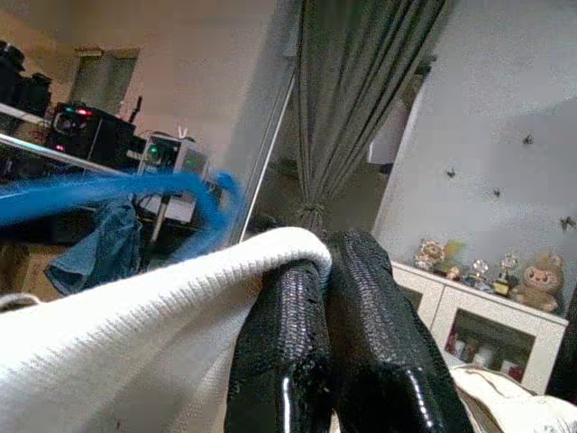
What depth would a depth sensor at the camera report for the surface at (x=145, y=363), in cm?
The camera is 7.0 cm from the surface at (x=145, y=363).
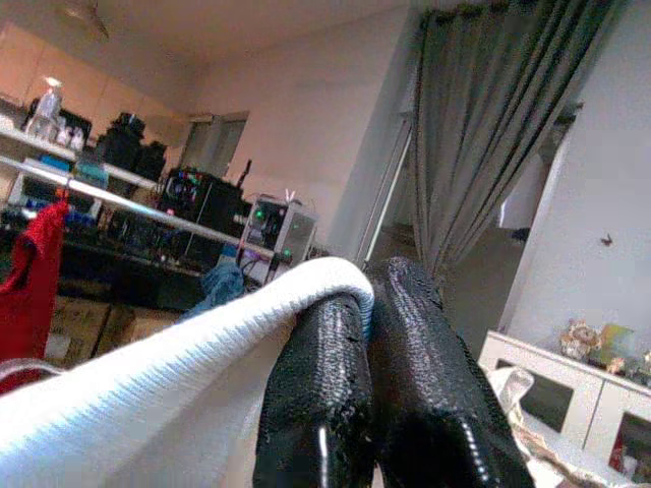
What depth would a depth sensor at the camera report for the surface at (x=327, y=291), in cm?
The camera is 7.4 cm from the surface at (x=327, y=291).
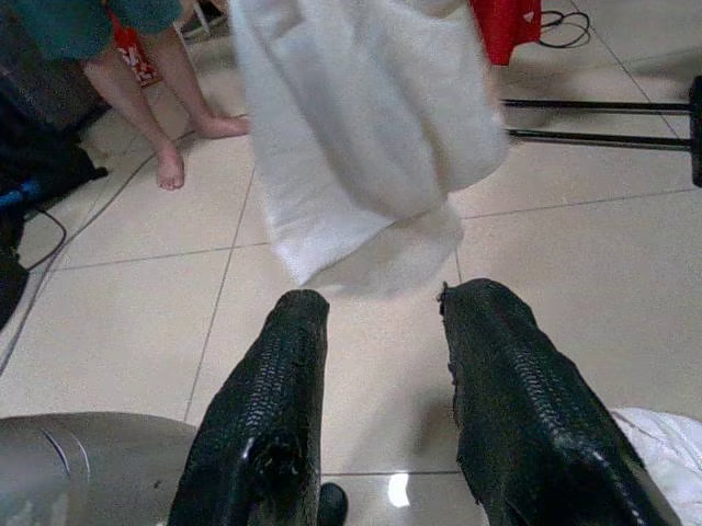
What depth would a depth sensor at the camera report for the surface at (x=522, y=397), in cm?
The camera is 6.1 cm from the surface at (x=522, y=397).
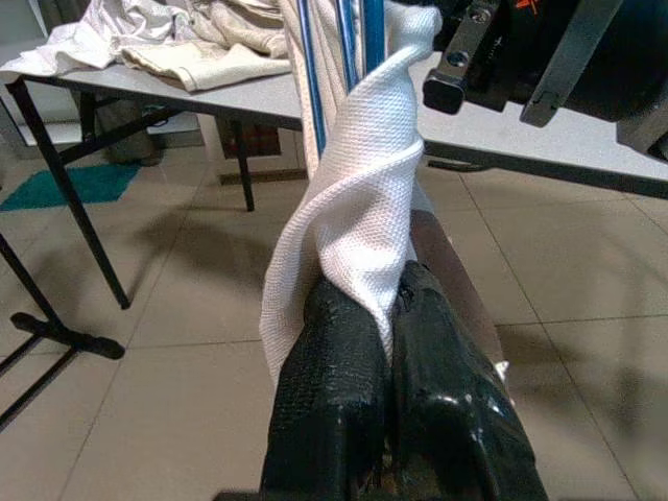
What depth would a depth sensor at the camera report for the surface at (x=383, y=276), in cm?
The camera is 6.9 cm from the surface at (x=383, y=276).
